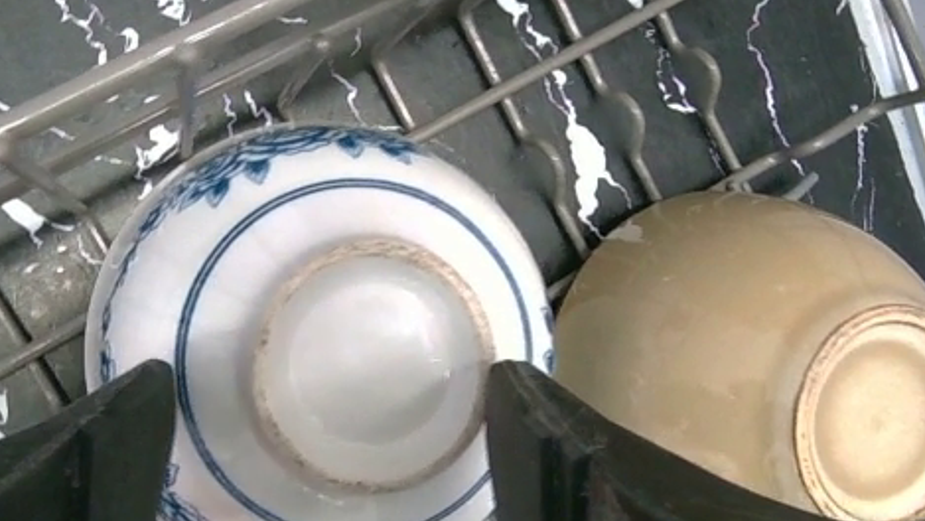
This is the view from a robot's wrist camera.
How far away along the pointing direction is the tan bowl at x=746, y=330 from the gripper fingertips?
The tan bowl at x=746, y=330: 1.7 centimetres.
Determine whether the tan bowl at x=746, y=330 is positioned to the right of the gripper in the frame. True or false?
true
